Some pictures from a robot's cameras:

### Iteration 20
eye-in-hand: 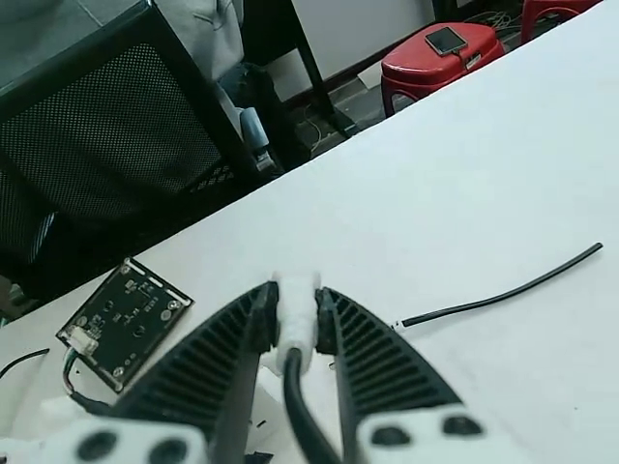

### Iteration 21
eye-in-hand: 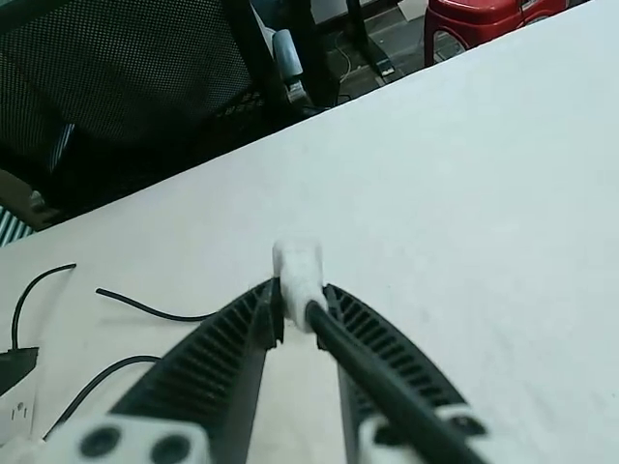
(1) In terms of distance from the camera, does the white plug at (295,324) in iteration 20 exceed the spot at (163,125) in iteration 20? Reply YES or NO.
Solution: NO

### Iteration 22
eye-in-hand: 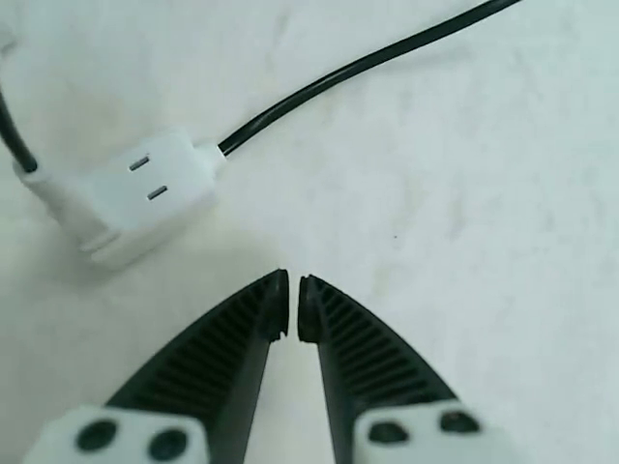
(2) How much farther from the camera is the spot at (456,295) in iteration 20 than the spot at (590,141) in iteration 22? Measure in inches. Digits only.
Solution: 4.3
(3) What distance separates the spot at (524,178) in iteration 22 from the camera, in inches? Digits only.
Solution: 6.6
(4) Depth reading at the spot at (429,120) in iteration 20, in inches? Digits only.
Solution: 15.9
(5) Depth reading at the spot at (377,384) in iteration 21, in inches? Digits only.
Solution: 3.2
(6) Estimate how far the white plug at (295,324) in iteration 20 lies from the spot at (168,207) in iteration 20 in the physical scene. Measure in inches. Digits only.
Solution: 20.3
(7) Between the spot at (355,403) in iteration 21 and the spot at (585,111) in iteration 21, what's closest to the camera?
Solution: spot at (355,403) in iteration 21
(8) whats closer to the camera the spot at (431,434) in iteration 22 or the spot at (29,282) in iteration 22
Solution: spot at (431,434) in iteration 22
